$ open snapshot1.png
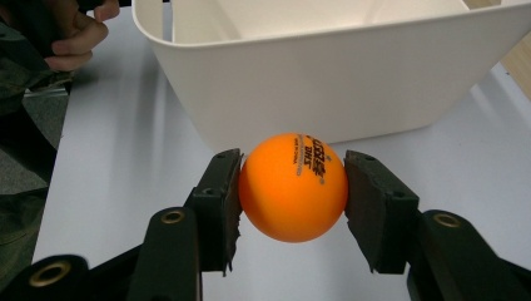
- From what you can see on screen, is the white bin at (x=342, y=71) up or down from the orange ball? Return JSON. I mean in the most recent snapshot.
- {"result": "up"}
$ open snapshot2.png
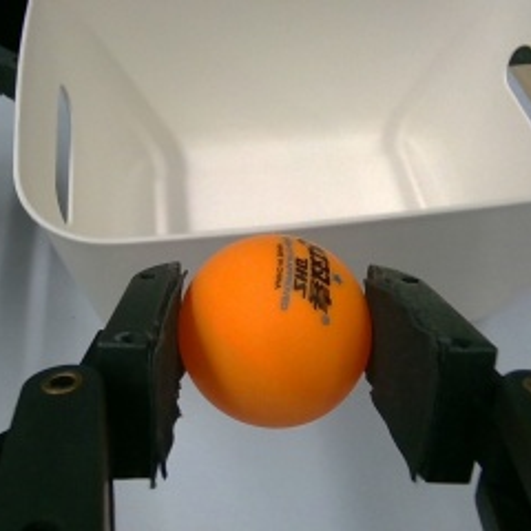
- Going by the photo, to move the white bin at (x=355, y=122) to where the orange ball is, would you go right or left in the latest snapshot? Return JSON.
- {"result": "left"}
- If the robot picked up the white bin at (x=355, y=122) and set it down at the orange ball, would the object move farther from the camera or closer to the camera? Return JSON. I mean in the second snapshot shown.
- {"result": "closer"}
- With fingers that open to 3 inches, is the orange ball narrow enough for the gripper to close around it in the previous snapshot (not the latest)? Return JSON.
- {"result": true}
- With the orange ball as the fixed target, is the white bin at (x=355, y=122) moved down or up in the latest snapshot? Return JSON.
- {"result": "down"}
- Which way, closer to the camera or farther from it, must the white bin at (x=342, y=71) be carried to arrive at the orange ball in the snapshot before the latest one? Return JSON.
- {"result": "closer"}
